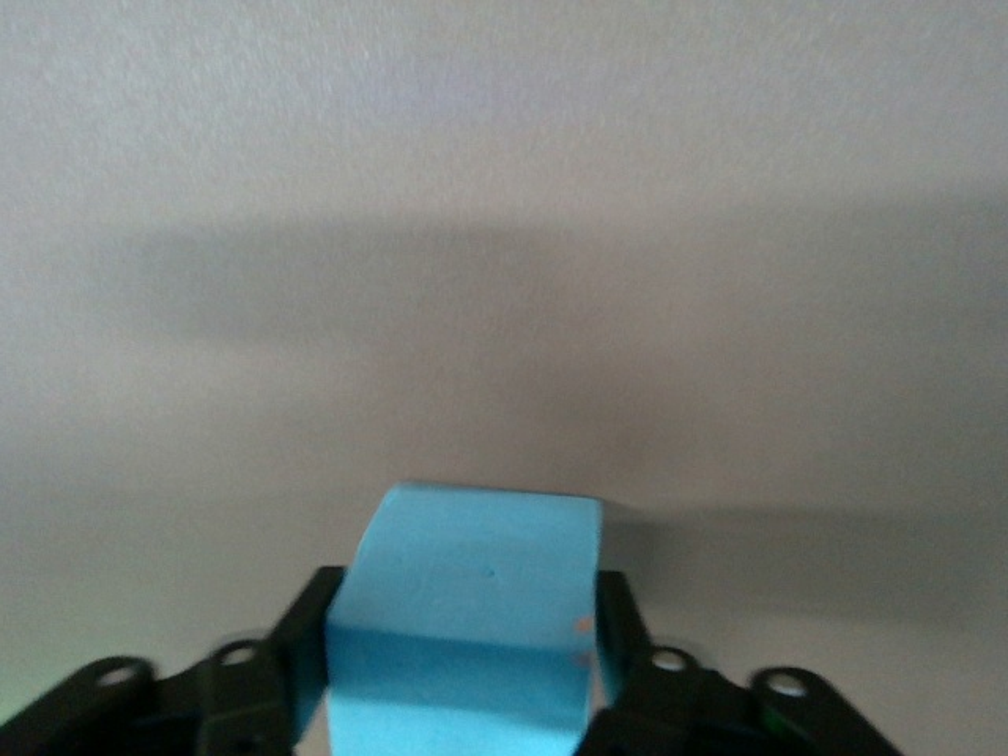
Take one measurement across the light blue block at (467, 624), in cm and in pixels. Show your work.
Real span ≈ 5.5 cm
Endpoints: (328, 617), (593, 631)
Span in the image = √((593 - 328)² + (631 - 617)²) = 265 px
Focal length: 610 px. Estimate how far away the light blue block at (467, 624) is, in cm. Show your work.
Depth = focal length · real span / span in the image = 610 · 5.5 / 265 = 12.7 cm
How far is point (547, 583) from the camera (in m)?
0.14
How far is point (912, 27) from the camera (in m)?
0.12
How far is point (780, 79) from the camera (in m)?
0.13
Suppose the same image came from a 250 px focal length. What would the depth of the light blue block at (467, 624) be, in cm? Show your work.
Depth = focal length · real span / span in the image = 250 · 5.5 / 265 = 5.2 cm
